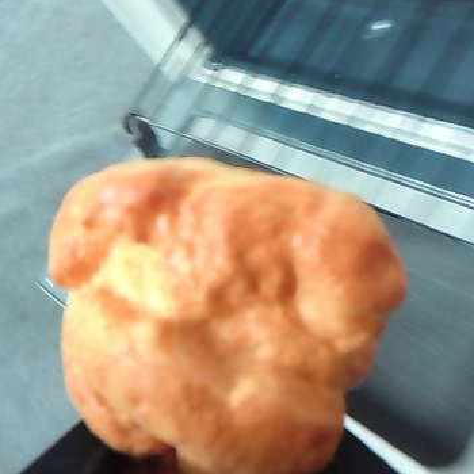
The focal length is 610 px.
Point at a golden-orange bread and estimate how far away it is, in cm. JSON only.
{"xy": [234, 291], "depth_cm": 7.7}
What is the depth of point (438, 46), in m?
0.333
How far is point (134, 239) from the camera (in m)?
0.080
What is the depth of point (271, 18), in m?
0.400
